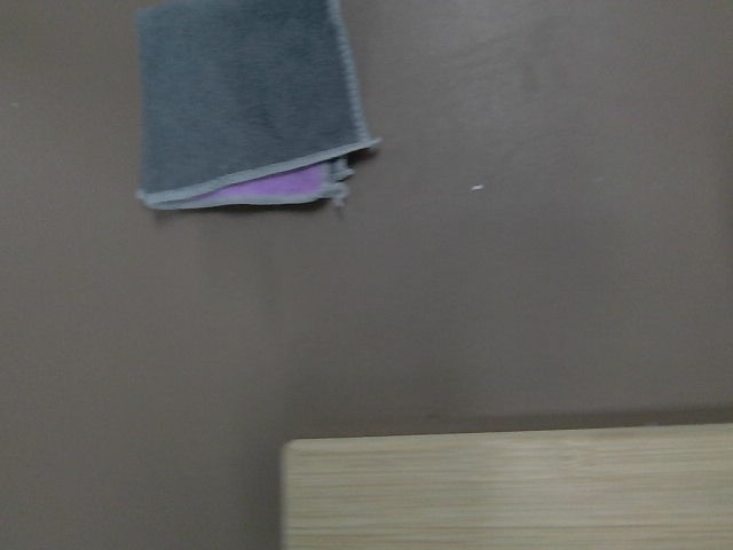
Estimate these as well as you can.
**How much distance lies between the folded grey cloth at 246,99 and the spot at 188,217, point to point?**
7.7 centimetres.

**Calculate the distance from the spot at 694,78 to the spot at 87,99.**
35.3 centimetres.

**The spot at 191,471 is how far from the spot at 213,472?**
1.3 centimetres.

